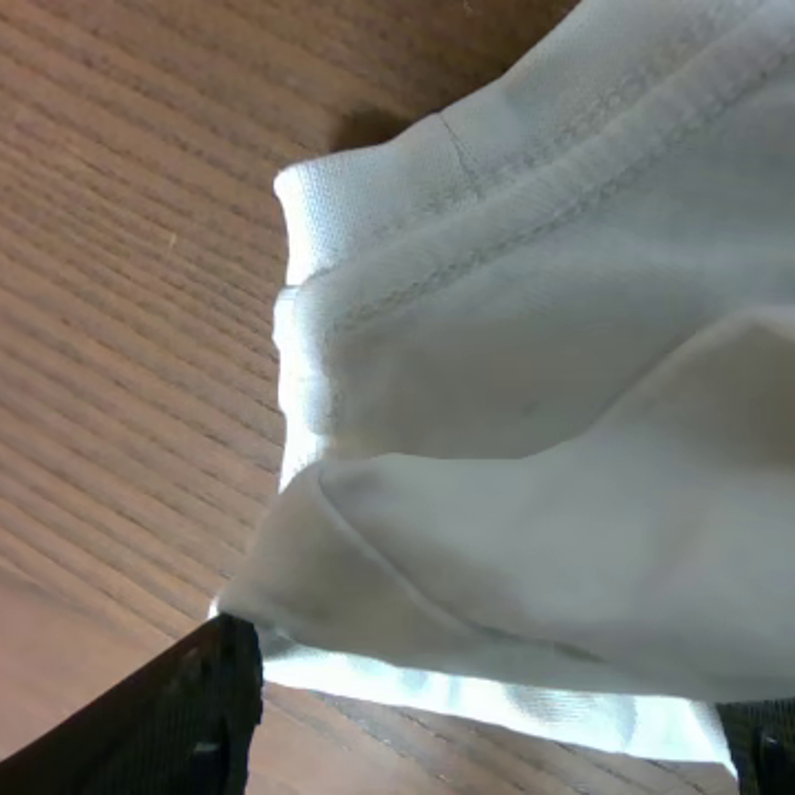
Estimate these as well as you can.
the white cloth at column 736, row 301 left/right from fingers (cm; use signs: + is right): +3
Up or down in image to aim the jaws at the white cloth at column 736, row 301: up
